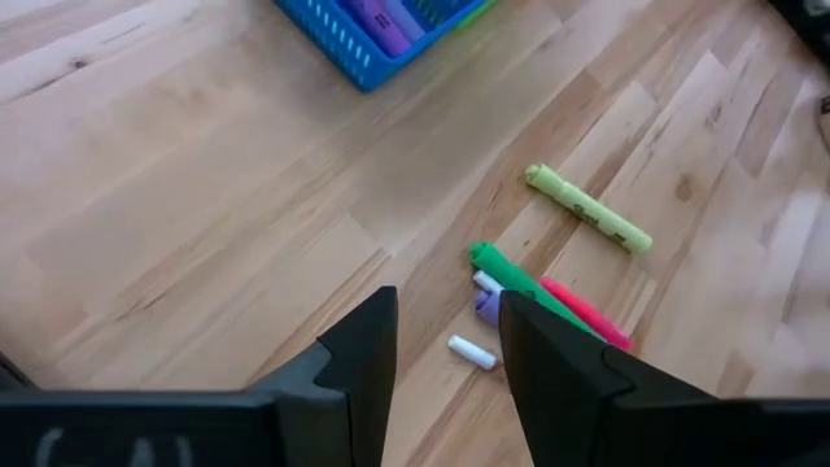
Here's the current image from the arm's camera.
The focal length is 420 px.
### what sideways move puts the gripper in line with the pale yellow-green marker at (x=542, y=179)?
Right: 8.6 cm

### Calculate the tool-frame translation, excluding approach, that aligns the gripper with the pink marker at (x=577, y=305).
Right: 10.8 cm, down: 9.9 cm

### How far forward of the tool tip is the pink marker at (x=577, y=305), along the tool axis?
18.0 cm

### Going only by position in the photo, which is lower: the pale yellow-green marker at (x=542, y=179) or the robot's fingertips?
The robot's fingertips

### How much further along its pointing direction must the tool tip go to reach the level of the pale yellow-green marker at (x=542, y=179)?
22.6 cm

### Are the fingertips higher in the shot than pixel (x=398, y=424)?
Yes

